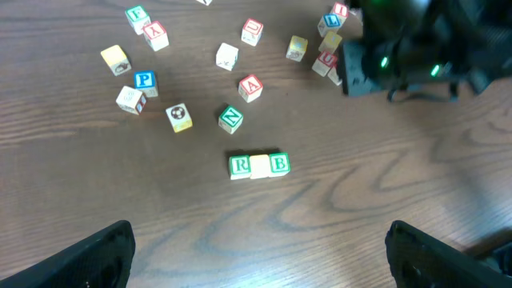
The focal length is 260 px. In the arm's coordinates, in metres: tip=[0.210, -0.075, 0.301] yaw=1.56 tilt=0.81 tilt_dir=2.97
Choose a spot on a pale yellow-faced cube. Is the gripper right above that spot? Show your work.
Pale yellow-faced cube: at (298, 47)
Going straight down, the gripper lands at: (220, 236)
Gap right in the picture ≈ 0.118 m
Gap up in the picture ≈ 0.325 m
Picture right, in the arm's axes = (cos(yaw), sin(yaw)) = (cos(1.56), sin(1.56)) = (0.011, 1.000)
Picture up, in the arm's axes = (-sin(yaw), cos(yaw)) = (-1.000, 0.011)
Move = gap right × picture right + gap up × picture up = 0.118 × (0.011, 1.000) + 0.325 × (-1.000, 0.011) = (-0.324, 0.122) m
Goal = tip + move = (0.210, -0.075) + (-0.324, 0.122) = (-0.114, 0.047) m
Length of the move = √((-0.324)² + 0.122²) = 0.346 m
Lined up (within 0.02 m)? 0.346 ≥ 0.02, so no
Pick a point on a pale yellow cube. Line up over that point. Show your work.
Pale yellow cube: at (260, 160)
Going straight down, the gripper lands at: (220, 236)
Gap right in the picture ≈ 0.052 m
Gap up in the picture ≈ 0.111 m
Picture right, in the arm's axes = (cos(yaw), sin(yaw)) = (cos(1.56), sin(1.56)) = (0.011, 1.000)
Picture up, in the arm's axes = (-sin(yaw), cos(yaw)) = (-1.000, 0.011)
Move = gap right × picture right + gap up × picture up = 0.052 × (0.011, 1.000) + 0.111 × (-1.000, 0.011) = (-0.110, 0.053) m
Goal = tip + move = (0.210, -0.075) + (-0.110, 0.053) = (0.100, -0.022) m
Length of the move = √((-0.110)² + 0.053²) = 0.122 m
Lined up before the move (within 0.02 m)? 0.122 ≥ 0.02, so no
